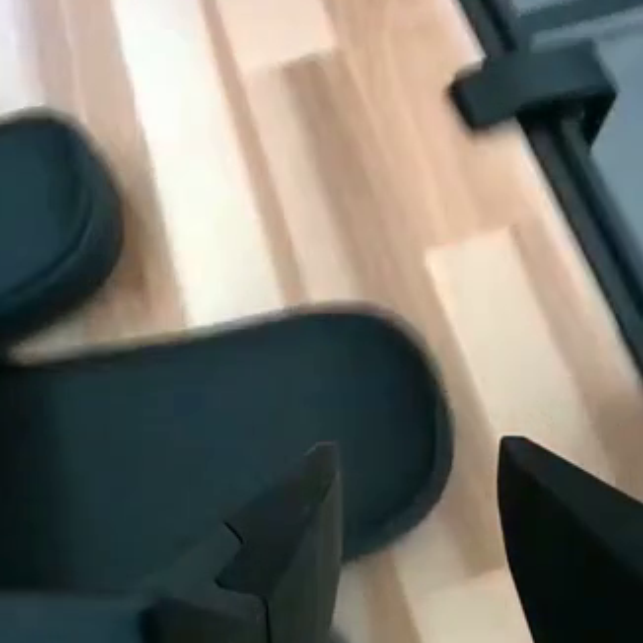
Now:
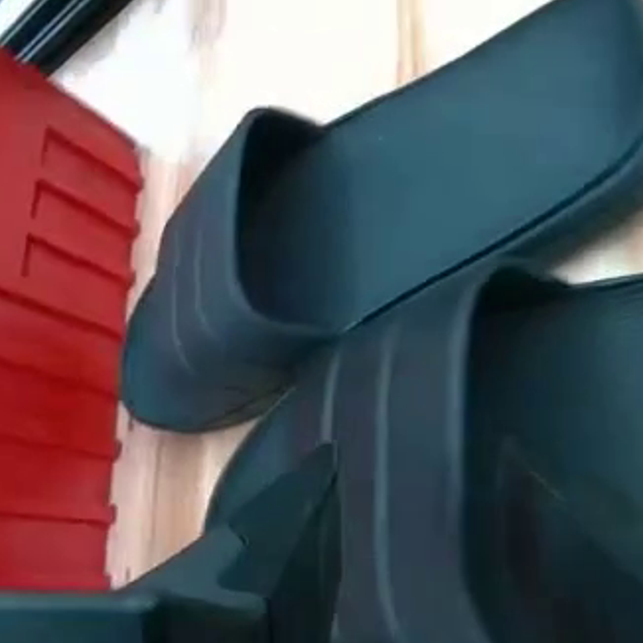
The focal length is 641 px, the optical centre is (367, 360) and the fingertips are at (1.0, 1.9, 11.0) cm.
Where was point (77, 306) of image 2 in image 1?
out of view
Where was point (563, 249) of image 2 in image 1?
[26, 327]
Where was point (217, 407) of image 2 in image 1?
out of view
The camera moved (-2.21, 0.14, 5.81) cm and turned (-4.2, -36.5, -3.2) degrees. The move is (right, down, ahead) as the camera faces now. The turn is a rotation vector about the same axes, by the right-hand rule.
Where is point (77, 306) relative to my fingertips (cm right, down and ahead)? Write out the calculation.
In image 1: out of view, so can't triangulate
Depth by eye ≈ 31.4 cm
Right of the camera = (x - centre x) · depth / focal length = (77 - 367) · 31.4 / 641 = -14.2 cm
Down from the camera = (y - centre y) · depth / focal length = (306 - 360) · 31.4 / 641 = -2.6 cm
From the fingertips = (right, down, depth) - fingertips = (-14.2, -2.6, 31.4) - (1.0, 1.9, 11.0) = (-15.2, -4.5, 20.4) cm
Would closing now pinch that exact spot? no
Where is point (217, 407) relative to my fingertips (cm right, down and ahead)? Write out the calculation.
In image 1: out of view, so can't triangulate
Depth by eye ≈ 24.6 cm
Right of the camera = (x - centre x) · depth / focal length = (217 - 367) · 24.6 / 641 = -5.8 cm
Down from the camera = (y - centre y) · depth / focal length = (407 - 360) · 24.6 / 641 = 1.8 cm
From the fingertips = (right, down, depth) - fingertips = (-5.8, 1.8, 24.6) - (1.0, 1.9, 11.0) = (-6.8, -0.1, 13.6) cm
Would closing now pinch that exact spot? no
